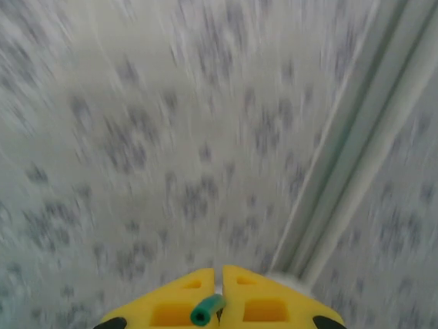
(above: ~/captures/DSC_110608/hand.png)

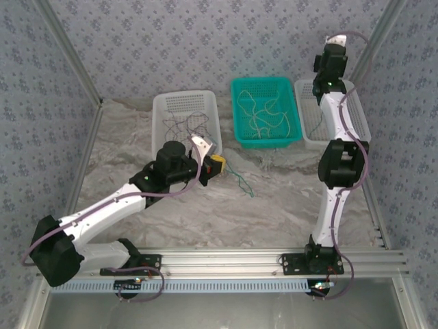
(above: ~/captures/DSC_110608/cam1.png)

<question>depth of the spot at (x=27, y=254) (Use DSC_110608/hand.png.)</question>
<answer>218 millimeters</answer>
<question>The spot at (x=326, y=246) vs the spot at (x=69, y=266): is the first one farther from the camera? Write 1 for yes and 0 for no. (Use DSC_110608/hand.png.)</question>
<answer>1</answer>
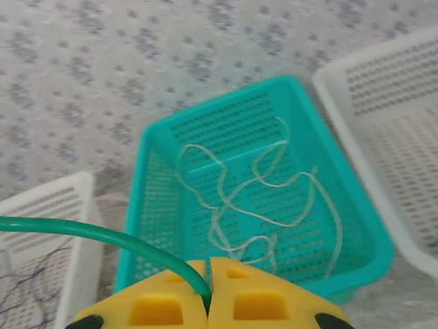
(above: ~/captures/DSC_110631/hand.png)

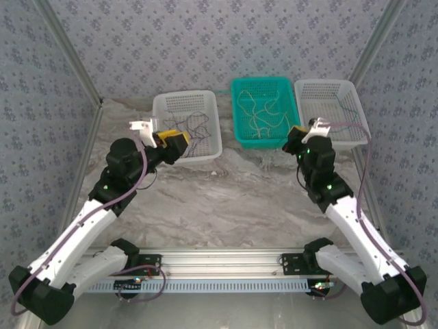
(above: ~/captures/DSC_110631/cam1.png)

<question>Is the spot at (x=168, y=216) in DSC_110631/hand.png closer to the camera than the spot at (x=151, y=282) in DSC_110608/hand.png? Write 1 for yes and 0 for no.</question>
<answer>0</answer>
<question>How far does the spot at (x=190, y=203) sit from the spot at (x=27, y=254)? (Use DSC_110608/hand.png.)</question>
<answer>129 millimeters</answer>
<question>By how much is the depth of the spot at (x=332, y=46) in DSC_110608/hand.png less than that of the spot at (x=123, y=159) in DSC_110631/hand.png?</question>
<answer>404 millimeters</answer>
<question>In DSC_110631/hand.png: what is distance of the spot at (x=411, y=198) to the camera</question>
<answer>417 millimeters</answer>
